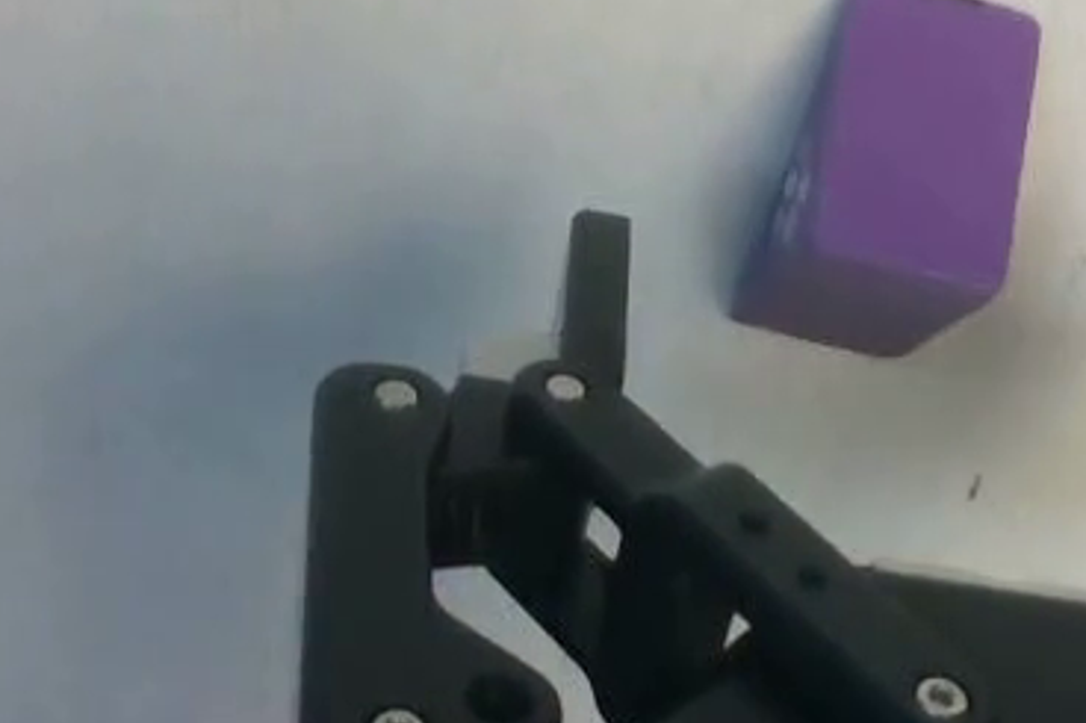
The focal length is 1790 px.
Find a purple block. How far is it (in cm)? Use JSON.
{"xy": [886, 237], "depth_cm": 24.3}
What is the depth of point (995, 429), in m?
0.299
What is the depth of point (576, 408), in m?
0.177
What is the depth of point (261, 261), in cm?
27.6
